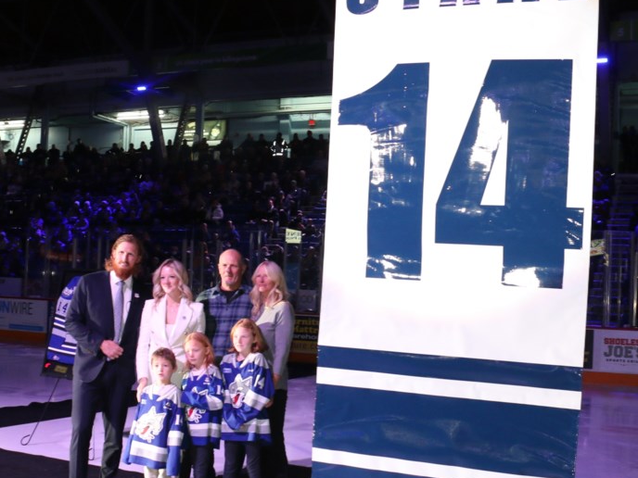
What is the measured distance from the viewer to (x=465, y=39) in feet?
6.65

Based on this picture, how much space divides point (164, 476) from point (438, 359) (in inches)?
139

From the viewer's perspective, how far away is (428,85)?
2064 mm

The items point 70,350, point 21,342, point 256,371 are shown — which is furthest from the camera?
point 21,342

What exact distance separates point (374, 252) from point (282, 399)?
362 centimetres

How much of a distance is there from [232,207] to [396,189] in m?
19.2

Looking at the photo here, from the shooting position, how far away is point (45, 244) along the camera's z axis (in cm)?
1797

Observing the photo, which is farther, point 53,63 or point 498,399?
point 53,63

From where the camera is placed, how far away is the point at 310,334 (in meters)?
15.4

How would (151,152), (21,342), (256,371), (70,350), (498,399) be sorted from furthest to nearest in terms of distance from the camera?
(151,152) > (21,342) > (70,350) > (256,371) > (498,399)

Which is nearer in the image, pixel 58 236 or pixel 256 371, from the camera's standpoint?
pixel 256 371

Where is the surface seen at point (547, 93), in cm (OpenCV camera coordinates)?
(53, -34, 194)

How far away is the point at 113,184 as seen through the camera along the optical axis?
24.4 meters

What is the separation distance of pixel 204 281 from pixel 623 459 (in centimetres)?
985

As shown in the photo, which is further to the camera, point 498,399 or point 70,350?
point 70,350

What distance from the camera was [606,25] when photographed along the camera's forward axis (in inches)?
777

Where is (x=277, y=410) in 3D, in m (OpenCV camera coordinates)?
(-0.27, 1.11, 5.46)

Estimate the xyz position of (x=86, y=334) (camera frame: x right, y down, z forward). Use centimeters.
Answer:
(-146, 60, 529)

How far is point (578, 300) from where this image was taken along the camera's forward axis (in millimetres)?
1859

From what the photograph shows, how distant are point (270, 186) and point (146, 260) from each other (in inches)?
200

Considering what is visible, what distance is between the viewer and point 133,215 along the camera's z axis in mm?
21276

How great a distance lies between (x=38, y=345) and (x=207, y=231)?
425cm

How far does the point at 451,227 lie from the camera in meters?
2.00
